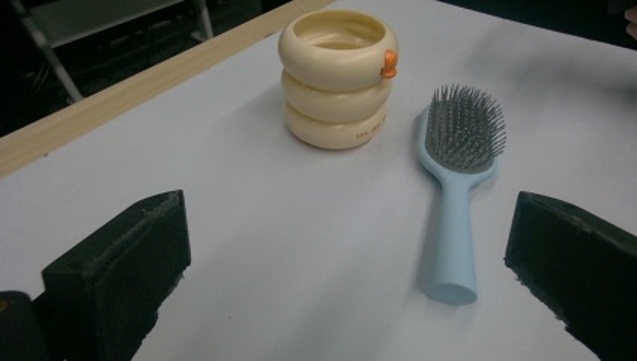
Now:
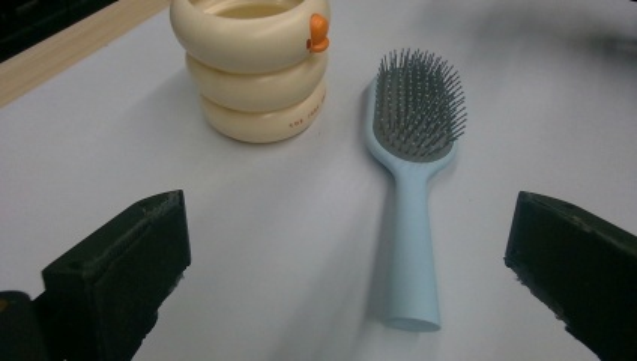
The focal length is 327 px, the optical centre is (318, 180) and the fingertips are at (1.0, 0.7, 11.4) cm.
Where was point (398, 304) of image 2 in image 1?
[441, 272]
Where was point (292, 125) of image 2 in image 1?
[358, 136]
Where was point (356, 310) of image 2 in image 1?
[402, 287]
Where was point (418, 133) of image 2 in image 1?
[463, 149]
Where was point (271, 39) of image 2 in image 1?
[353, 66]
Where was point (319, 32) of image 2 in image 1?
[390, 63]
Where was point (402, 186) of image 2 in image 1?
[448, 191]
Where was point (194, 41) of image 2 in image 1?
[293, 61]
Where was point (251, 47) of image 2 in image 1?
[337, 70]
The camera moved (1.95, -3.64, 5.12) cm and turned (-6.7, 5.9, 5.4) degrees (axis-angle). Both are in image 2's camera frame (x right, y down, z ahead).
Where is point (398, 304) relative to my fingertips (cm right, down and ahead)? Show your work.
Same point in image 1: (441, 272)
Lens distortion: small
Corrected for the turn = (441, 272) rotated by (6.7, -5.9, -5.4) degrees = (407, 220)
Parallax in y = 220 − 304 = -84 px
Pixels from centre = 220 − 180 = 40 px
Depth = (focal length × move down − pixels from centre × move ahead) / parallax = (327 × (-3.64) − 40 × 5.12) / (-84) = (-1190.28 − 204.8) / (-84) = -1395.08 / (-84) = 16.6 cm
Right of the camera = (x − centre x) × depth / focal length = (398 − 318) × 16.6 / 327 = 4.1 cm
Down from the camera = (y − centre y) × depth / focal length = (304 − 180) × 16.6 / 327 = 6.3 cm
Offset = (right, down, depth) − fingertips = (4.1, 6.3, 16.6) − (1.0, 0.7, 11.4) = (3.1, 5.6, 5.2) cm
If I closed now, would that point be between the fingertips? no
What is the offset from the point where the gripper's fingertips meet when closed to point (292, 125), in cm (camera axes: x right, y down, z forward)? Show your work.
Same point in image 1: (358, 136)
Lens distortion: small
Corrected for the turn = (358, 136) rotated by (6.7, -5.9, -5.4) degrees = (318, 95)
Parallax in y = 95 − 125 = -30 px
Pixels from centre = 95 − 180 = -85 px
Depth = (focal length × move down − pixels from centre × move ahead) / parallax = (327 × (-3.64) − (-85) × 5.12) / (-30) = (-1190.28 − (-435.2)) / (-30) = -755.08 / (-30) = 25.2 cm
Right of the camera = (x − centre x) × depth / focal length = (292 − 318) × 25.2 / 327 = -2.0 cm
Down from the camera = (y − centre y) × depth / focal length = (125 − 180) × 25.2 / 327 = -4.2 cm
Offset = (right, down, depth) − fingertips = (-2.0, -4.2, 25.2) − (1.0, 0.7, 11.4) = (-3.0, -4.9, 13.8) cm
If I closed now, would that point be between the fingertips? no
